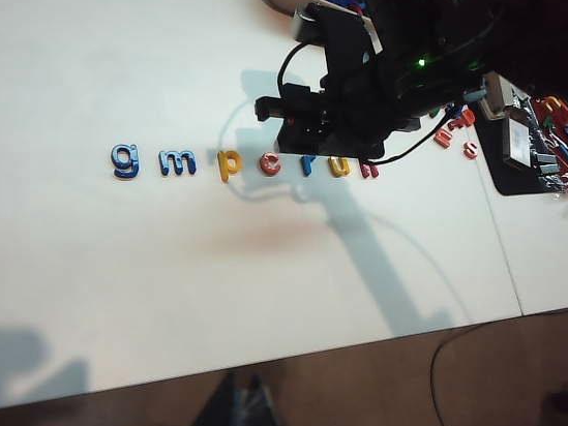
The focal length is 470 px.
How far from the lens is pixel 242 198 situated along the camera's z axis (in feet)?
1.572

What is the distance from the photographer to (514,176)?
0.663m

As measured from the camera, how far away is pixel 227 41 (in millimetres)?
536

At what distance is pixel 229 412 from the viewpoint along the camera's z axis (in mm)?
83

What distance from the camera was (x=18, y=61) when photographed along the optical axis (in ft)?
1.411

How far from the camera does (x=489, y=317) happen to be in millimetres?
561

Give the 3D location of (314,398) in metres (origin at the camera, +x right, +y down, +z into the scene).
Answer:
(0.076, 0.470, 1.202)

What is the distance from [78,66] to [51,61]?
0.023 m

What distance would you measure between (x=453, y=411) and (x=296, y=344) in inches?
43.24

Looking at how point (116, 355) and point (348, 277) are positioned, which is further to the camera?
point (348, 277)

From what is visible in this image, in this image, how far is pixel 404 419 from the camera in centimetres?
127.7

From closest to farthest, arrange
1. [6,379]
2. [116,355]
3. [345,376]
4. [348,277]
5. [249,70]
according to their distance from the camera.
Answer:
1. [6,379]
2. [116,355]
3. [348,277]
4. [249,70]
5. [345,376]

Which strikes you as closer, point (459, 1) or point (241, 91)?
point (459, 1)

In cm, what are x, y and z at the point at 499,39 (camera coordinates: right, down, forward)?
(11.2, -9.0, 24.4)

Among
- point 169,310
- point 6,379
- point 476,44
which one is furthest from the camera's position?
point 169,310

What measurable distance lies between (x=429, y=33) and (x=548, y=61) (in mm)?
76

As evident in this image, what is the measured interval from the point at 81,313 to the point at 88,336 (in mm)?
19

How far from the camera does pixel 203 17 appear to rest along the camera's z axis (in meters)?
0.532

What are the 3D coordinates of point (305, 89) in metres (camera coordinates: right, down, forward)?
(0.018, -0.105, 0.395)

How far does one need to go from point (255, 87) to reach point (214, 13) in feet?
0.328

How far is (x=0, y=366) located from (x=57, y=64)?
27.0 centimetres

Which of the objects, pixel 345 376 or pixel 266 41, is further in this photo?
pixel 345 376

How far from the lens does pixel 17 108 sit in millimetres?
416
